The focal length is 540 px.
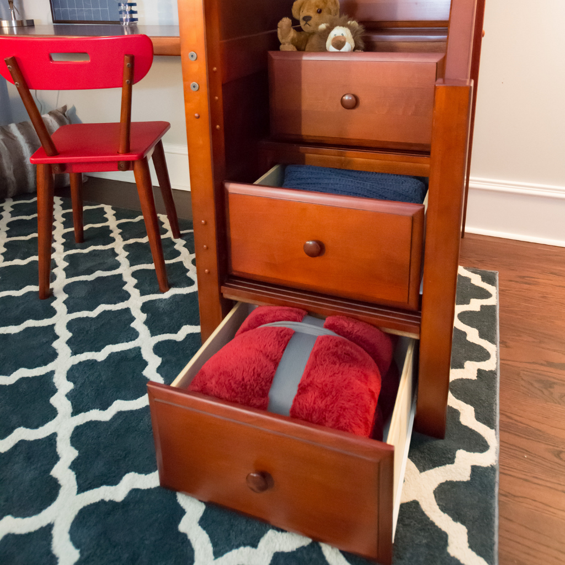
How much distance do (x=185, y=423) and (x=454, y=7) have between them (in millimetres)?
756

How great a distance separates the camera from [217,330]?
1.06 m

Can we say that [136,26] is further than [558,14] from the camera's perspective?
Yes

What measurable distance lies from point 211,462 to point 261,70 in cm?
82

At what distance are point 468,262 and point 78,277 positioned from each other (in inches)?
49.8

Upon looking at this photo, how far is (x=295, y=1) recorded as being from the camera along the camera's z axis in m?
1.23

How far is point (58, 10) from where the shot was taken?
232 centimetres

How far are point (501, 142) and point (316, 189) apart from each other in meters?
0.99

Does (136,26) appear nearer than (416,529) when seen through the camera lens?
No

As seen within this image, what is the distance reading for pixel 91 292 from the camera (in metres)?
1.62

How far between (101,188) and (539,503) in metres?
2.14

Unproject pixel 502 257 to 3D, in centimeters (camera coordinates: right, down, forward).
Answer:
(74, -8, 180)

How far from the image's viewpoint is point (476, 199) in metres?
1.92

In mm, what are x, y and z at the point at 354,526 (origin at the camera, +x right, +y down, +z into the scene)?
(105, 356, 785)

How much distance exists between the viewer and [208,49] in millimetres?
920

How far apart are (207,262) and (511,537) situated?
738 mm

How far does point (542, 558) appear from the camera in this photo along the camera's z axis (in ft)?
2.79

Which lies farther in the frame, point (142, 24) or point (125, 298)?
point (142, 24)

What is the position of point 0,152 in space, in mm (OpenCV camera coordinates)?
(-1151, -532, 2189)

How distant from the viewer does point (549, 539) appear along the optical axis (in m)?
0.88

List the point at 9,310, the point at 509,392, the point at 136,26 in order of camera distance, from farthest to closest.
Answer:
the point at 136,26 > the point at 9,310 > the point at 509,392

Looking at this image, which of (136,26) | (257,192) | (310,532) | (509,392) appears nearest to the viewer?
(310,532)

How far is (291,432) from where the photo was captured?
0.75 m
